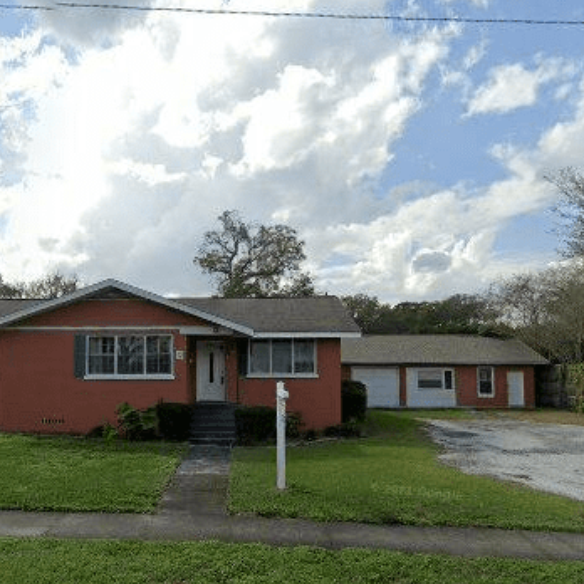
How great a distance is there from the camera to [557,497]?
31.8ft

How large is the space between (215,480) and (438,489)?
3847 mm

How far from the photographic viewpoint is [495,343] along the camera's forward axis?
107ft

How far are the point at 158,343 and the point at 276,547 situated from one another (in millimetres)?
9737

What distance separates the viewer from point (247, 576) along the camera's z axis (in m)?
5.14

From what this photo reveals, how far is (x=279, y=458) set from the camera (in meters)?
8.79

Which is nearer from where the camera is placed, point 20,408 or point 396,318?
point 20,408

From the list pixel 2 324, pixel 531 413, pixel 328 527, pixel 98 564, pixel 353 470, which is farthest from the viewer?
pixel 531 413

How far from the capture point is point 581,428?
21347mm

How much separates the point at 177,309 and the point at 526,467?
30.6 feet

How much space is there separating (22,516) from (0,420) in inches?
352

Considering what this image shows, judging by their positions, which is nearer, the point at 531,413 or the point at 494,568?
the point at 494,568

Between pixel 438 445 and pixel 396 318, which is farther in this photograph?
pixel 396 318

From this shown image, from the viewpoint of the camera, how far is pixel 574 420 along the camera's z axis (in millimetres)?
24519

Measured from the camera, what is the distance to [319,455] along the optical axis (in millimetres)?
12715

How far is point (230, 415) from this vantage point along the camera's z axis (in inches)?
594

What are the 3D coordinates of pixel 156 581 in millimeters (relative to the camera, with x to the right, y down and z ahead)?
(-1286, 2788, 4859)

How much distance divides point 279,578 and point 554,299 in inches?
1171

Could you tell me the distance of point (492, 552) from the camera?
6445 mm

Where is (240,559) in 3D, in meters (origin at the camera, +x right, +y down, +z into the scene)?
(-0.54, 2.87, 5.57)

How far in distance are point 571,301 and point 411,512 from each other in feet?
77.1

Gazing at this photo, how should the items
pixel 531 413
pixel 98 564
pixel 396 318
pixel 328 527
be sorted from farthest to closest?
1. pixel 396 318
2. pixel 531 413
3. pixel 328 527
4. pixel 98 564

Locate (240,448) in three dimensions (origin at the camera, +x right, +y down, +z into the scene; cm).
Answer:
(-127, 390, 1316)
